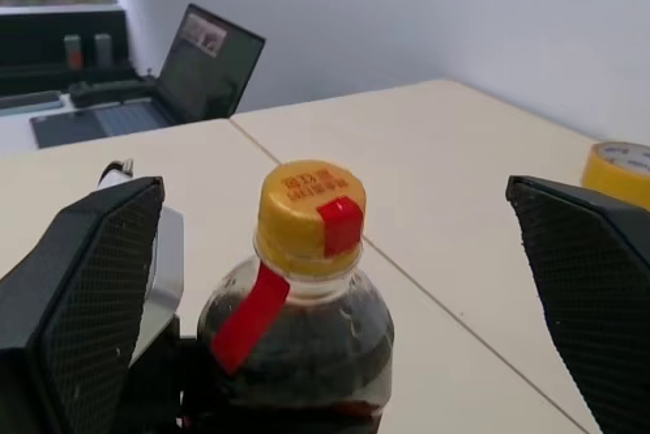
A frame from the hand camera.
Suppose something hits the bottle at column 332, row 327 on the side next to the laptop at column 213, row 58. Does the bottle at column 332, row 327 move left or right in the image? -> right
If the bottle at column 332, row 327 gets picked up only if it is not closer to the camera than the laptop at column 213, row 58, does the bottle at column 332, row 327 get picked up? -> no
If you convert top-origin pixel y to y-up coordinates using y' = height - y, which has the larger y', the yellow-orange cap at column 308, row 235 or the bottle at column 332, row 327? -> the yellow-orange cap
Lowering the maximum range of a depth filter until one of the laptop at column 213, row 58 or the yellow-orange cap at column 308, row 235 is dropped, which goes first? -> the laptop
Explaining to a person looking back at the camera: is the laptop at column 213, row 58 on their left or right relative to the bottle at column 332, row 327? -> right
